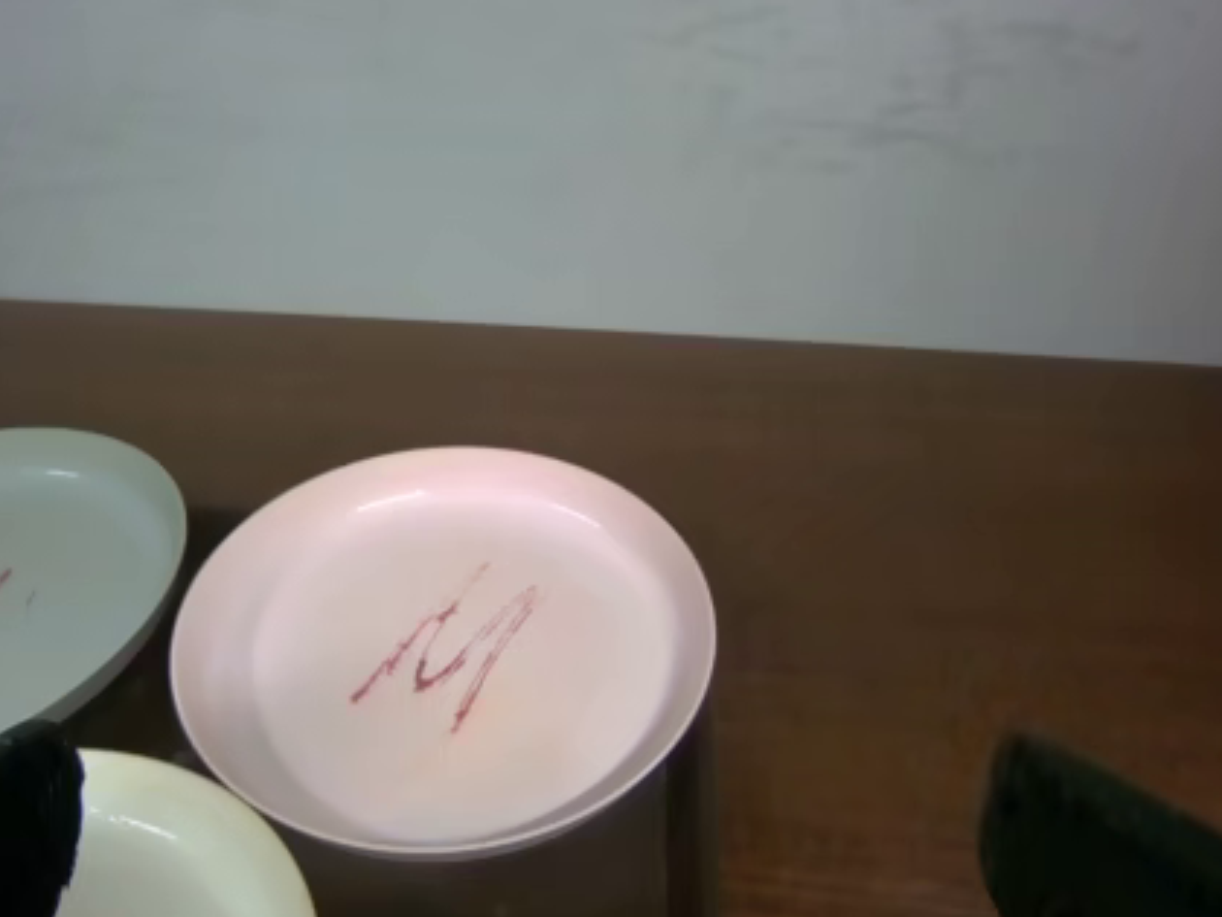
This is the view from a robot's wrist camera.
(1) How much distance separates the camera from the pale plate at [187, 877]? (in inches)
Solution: About 10.3 inches
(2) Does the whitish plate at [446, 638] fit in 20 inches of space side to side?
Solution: Yes
